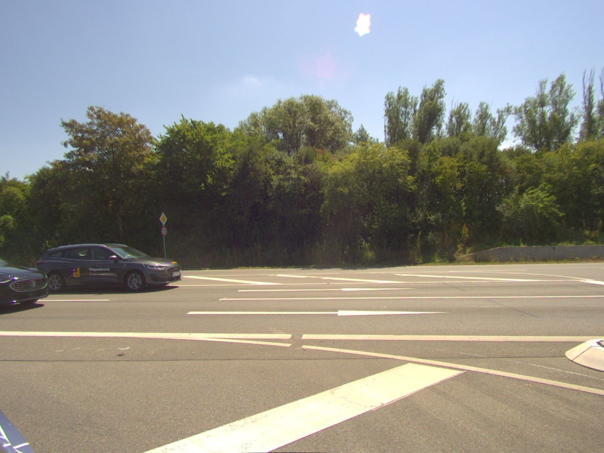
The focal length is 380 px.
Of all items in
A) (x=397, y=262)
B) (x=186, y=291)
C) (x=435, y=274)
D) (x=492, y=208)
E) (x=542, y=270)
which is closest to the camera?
(x=186, y=291)

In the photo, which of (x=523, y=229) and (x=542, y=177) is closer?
(x=523, y=229)

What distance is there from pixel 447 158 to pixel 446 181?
9.23ft

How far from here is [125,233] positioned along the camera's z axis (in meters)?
26.2

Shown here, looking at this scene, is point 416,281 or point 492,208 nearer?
point 416,281

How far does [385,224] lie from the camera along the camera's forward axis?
23.5 metres

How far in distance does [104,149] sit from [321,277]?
635 inches

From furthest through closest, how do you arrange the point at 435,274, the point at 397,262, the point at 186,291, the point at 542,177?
the point at 542,177
the point at 397,262
the point at 435,274
the point at 186,291

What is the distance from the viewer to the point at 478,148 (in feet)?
82.0

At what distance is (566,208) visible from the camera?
2343 cm

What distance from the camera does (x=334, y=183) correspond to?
22069 millimetres

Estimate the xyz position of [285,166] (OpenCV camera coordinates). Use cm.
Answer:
(-108, -386, 2481)

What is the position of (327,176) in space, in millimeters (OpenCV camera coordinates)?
(1459, -2834, 22103)

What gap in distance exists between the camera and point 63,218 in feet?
90.4

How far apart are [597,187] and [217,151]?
940 inches

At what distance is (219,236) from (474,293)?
1820 centimetres

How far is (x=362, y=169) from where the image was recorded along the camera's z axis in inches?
853

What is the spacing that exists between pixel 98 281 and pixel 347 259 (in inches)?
565

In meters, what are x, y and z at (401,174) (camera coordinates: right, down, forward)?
(5.75, -2.94, 21.98)

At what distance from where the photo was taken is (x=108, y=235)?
25043 mm

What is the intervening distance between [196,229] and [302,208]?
7.46 metres

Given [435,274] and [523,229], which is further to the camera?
[523,229]

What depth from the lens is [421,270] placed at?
58.5 feet
